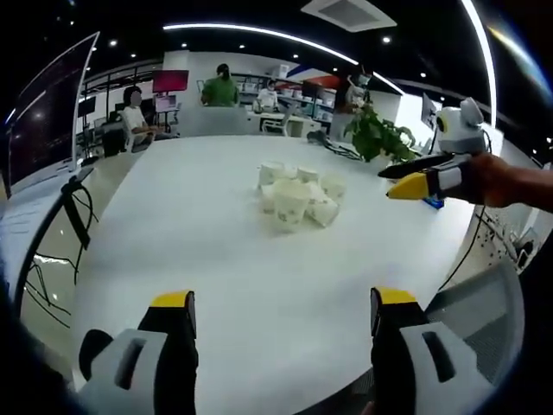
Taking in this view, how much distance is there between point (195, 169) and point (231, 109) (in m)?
0.684

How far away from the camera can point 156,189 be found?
0.421m

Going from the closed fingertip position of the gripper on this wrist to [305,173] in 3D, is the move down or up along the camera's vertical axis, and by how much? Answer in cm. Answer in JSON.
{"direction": "up", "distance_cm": 13.3}

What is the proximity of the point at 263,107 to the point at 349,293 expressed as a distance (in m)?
4.235

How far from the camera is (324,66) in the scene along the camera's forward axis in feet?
13.945

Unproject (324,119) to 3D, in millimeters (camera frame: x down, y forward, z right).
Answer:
(-2640, 4918, 1290)

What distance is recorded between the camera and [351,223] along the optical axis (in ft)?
1.366

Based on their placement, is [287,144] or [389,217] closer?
[389,217]

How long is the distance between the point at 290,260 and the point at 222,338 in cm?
16.8

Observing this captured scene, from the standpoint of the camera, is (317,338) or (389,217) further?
(389,217)

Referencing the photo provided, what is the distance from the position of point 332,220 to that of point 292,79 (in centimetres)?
573.5

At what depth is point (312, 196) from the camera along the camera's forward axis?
0.386 m

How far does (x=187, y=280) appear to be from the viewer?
9.01 inches

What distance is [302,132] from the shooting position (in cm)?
306.5

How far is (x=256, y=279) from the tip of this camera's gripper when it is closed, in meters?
0.146

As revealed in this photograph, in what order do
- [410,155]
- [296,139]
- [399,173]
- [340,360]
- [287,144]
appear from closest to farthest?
[340,360]
[399,173]
[410,155]
[287,144]
[296,139]

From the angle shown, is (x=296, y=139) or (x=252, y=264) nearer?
(x=252, y=264)

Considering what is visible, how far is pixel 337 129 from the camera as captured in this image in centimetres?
158.8

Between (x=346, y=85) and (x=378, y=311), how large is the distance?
6.460ft

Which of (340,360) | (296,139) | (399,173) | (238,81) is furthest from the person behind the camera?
(238,81)

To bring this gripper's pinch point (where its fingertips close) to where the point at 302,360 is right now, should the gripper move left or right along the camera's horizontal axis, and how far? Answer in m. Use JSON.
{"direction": "right", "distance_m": 0.028}

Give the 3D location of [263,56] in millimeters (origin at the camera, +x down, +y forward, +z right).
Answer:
(-4251, 3824, -483)

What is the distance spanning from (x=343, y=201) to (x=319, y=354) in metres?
0.413

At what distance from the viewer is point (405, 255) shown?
33.6 centimetres

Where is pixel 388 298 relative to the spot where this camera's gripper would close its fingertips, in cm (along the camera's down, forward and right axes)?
(0.0, -4.4, 6.2)

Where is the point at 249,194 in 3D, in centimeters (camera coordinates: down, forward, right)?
(-3.4, 46.2, -8.1)

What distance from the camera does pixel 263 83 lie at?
4.324m
